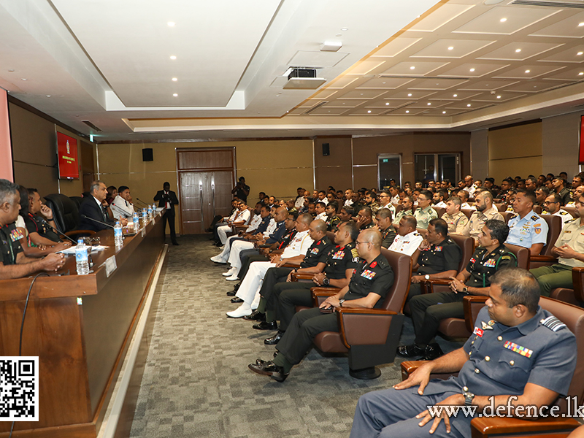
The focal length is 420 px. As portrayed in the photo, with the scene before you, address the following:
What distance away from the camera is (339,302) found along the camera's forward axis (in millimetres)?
3234

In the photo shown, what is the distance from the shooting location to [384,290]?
305cm

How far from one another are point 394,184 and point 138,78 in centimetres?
882

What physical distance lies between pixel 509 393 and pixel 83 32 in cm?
471

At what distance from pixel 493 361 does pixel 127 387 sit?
6.80 ft

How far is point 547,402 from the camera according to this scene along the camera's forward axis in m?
1.60

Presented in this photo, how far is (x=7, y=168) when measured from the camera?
19.5ft

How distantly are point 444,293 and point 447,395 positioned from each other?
5.81 feet

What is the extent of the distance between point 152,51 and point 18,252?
9.89 ft

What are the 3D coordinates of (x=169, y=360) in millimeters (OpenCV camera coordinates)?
(-1040, 1201, 3527)

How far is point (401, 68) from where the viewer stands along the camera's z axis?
7.33 m

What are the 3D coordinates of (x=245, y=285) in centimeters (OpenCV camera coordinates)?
(-56, 81, 504)

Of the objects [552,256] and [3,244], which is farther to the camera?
[552,256]

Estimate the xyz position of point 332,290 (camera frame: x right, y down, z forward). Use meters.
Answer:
(0.34, 0.61, 3.57)

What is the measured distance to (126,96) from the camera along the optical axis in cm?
714

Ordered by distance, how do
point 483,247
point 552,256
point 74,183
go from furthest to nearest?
point 74,183
point 552,256
point 483,247

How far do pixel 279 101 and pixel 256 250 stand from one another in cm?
326

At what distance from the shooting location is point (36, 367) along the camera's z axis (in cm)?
207

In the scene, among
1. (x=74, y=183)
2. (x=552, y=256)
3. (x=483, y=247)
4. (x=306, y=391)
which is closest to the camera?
(x=306, y=391)

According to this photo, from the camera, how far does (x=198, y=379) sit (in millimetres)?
3147

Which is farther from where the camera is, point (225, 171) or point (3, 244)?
point (225, 171)

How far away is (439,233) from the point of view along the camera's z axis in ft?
13.1

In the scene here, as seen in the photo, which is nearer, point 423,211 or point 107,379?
point 107,379
